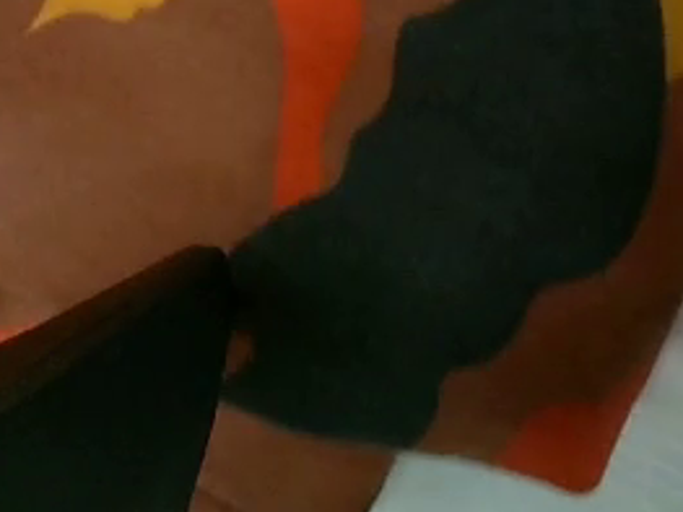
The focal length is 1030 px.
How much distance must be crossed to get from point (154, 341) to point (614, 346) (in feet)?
0.219

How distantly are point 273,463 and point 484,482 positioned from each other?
0.038 m

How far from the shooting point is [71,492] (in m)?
0.108

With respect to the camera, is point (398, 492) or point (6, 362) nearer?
point (6, 362)

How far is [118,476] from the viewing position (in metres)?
0.118

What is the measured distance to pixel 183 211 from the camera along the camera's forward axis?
170mm

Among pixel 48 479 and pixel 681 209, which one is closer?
pixel 48 479

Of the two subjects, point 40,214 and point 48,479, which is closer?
point 48,479

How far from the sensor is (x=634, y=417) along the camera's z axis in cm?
16.9

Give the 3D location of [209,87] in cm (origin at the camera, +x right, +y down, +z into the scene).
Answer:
(-2.0, -2.6, 16.2)

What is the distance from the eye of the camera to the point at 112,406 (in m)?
0.117

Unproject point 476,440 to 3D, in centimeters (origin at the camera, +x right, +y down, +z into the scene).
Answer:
(2.2, 2.9, 16.6)

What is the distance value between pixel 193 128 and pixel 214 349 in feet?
0.119

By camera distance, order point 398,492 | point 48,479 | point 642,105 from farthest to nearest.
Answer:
point 398,492, point 642,105, point 48,479

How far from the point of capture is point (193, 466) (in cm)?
14.3

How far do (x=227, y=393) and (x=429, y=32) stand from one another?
7.1 centimetres

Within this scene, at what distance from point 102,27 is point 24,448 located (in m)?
0.087

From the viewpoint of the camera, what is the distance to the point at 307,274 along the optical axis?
162 mm

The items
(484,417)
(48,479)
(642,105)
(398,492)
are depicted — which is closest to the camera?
(48,479)

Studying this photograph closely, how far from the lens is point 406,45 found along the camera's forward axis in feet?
0.473

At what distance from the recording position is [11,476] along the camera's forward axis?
0.317ft

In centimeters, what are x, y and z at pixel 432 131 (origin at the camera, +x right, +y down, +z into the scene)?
(1.3, -1.8, 14.6)

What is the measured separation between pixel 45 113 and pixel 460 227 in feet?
0.237
